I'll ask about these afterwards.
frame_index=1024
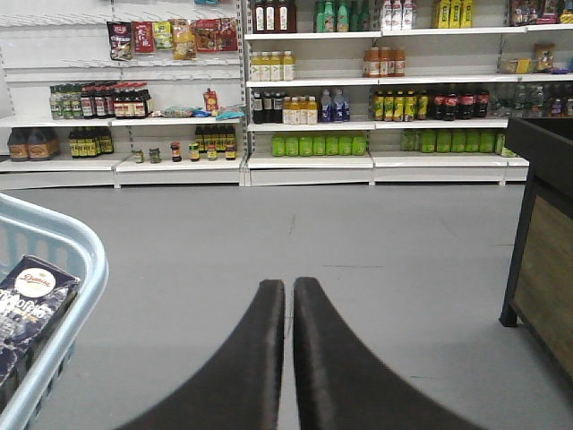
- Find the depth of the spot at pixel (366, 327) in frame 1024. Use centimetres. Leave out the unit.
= 164
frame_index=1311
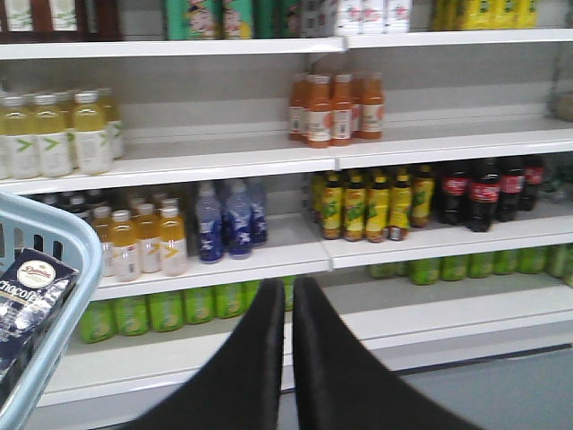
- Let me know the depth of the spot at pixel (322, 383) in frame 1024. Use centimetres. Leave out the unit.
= 7
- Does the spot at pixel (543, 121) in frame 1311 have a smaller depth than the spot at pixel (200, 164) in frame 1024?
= Yes.
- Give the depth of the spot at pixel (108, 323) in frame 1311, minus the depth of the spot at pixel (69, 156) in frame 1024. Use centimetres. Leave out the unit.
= -212
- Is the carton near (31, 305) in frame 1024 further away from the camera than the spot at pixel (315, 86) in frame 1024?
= No.
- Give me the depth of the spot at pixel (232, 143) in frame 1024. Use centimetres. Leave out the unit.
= 325
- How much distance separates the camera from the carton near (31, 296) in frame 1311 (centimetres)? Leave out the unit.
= 30
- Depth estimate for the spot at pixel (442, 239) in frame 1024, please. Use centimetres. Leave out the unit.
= 230
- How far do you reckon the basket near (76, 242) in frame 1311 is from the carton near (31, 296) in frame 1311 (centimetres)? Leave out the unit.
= 6
